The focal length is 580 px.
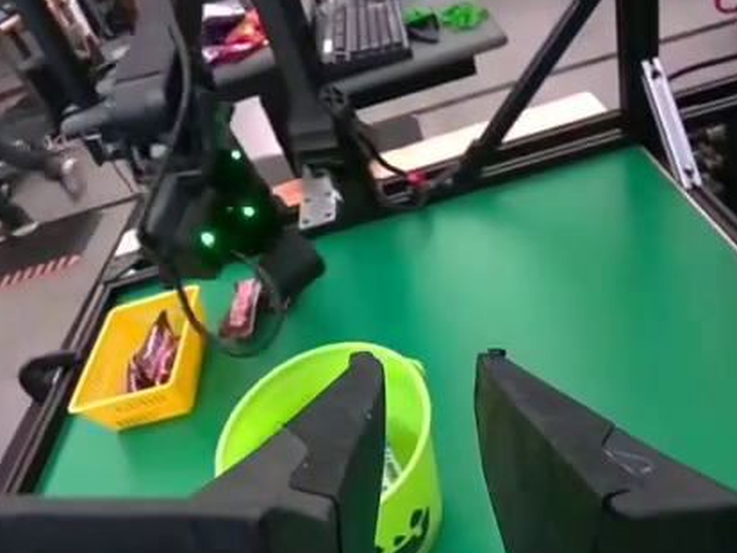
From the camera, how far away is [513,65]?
2.900 metres

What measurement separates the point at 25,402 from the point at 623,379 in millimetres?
2259

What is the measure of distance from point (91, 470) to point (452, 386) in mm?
365

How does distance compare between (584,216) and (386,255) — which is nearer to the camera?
(584,216)

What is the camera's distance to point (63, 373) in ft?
2.238

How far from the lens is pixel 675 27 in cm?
286.1

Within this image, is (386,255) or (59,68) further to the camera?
(59,68)

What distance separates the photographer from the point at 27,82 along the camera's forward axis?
4.141m

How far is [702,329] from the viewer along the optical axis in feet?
1.575

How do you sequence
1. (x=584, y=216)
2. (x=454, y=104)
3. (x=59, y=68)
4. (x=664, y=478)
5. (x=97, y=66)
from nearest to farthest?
(x=664, y=478)
(x=584, y=216)
(x=59, y=68)
(x=97, y=66)
(x=454, y=104)

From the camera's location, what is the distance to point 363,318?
2.028 feet

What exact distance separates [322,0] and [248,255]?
965mm

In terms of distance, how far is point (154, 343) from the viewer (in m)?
0.633

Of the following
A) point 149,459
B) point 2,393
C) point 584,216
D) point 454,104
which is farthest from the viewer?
point 454,104

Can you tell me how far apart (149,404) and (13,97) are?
508.7 centimetres

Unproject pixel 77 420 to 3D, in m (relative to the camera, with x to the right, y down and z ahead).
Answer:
(-0.318, 0.157, 0.634)

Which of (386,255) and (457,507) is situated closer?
(457,507)

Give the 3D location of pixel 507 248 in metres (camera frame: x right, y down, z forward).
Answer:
(0.153, -0.030, 0.634)

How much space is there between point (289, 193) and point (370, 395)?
80.4 centimetres

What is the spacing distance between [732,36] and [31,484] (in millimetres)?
3162

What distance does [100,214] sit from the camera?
3206mm

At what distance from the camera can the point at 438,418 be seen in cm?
49.4

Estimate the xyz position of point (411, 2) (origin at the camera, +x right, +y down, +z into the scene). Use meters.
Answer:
(0.088, -0.556, 1.168)
